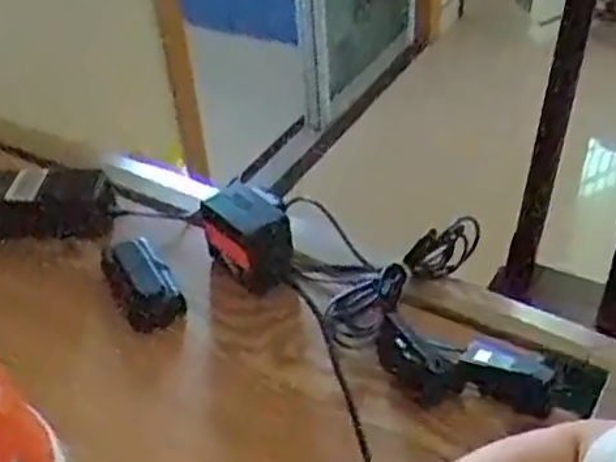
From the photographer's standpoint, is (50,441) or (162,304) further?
(162,304)

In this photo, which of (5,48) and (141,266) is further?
(5,48)

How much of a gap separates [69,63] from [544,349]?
4.058ft

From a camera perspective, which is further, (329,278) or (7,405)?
(329,278)

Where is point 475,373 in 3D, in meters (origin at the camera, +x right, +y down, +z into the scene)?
(0.126, 0.108, 0.599)

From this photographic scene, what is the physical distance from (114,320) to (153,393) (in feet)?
0.326

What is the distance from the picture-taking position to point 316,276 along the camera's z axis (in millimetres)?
702

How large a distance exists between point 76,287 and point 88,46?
3.038ft

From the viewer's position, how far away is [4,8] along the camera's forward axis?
164.4cm

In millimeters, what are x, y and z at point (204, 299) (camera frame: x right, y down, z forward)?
(-93, 62, 709)

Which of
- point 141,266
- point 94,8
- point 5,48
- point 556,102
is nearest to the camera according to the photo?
point 141,266

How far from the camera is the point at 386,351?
618mm

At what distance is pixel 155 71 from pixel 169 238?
0.902m

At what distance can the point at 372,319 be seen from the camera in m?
0.647

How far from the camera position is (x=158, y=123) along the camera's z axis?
167.5cm

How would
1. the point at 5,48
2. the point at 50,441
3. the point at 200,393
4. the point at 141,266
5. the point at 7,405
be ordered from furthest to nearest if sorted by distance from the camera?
the point at 5,48 > the point at 141,266 > the point at 200,393 > the point at 50,441 > the point at 7,405

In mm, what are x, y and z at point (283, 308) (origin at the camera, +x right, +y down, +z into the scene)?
(-21, 66, 677)

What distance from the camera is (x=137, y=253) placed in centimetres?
73.7

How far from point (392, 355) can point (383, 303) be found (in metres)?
0.055

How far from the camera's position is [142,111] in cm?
164.5

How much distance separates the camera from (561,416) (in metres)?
0.597

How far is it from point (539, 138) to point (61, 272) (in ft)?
2.355

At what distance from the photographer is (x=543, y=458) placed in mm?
420
